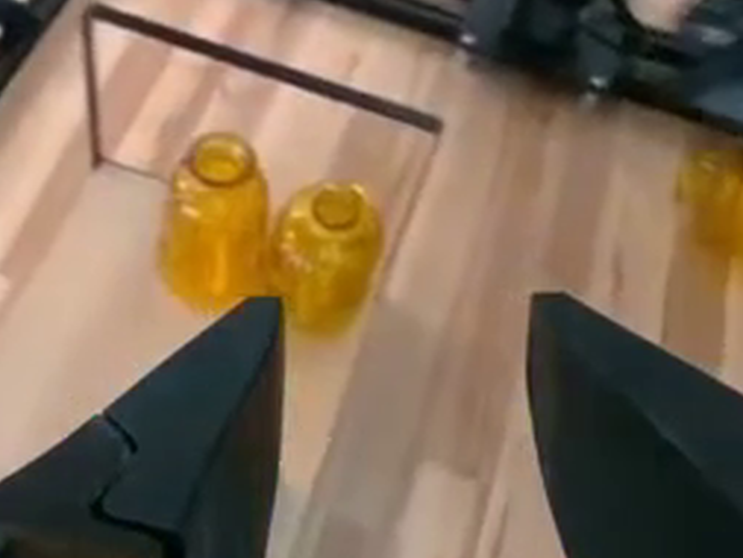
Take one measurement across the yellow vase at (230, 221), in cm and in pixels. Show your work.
True span ≈ 5.4 cm
Opposite edges: (166, 220), (266, 223)
Apparent span = sqrt((266 - 166)^2 + (223 - 220)^2) = 100 px
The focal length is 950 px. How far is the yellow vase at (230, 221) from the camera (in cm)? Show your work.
Distance from the camera = focal length * true span / apparent span = 950 * 5.4 / 100 = 51.3 cm
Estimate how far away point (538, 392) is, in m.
0.101
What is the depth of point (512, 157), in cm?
72.1
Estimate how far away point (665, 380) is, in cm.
8.2
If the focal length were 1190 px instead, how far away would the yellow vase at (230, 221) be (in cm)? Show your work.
Distance from the camera = focal length * true span / apparent span = 1190 * 5.4 / 100 = 64.3 cm
